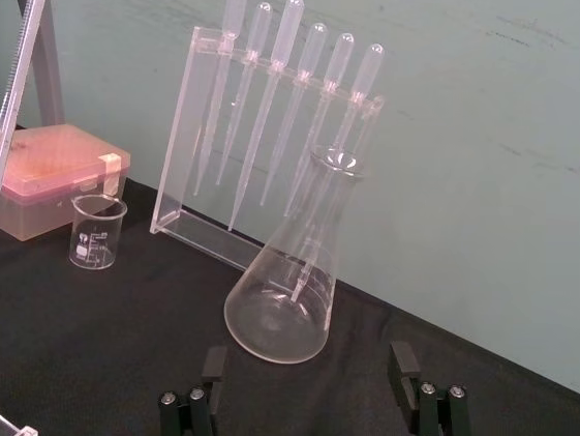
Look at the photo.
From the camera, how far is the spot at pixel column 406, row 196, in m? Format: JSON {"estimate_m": 0.628}
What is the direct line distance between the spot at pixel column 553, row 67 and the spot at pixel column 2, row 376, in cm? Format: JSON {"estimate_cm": 64.0}
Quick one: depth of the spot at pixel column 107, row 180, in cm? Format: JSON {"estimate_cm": 37.7}
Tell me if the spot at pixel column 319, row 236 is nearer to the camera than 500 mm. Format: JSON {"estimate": true}
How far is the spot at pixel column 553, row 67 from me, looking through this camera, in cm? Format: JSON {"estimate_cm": 51.6}
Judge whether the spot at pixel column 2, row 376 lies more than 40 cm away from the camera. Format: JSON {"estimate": false}
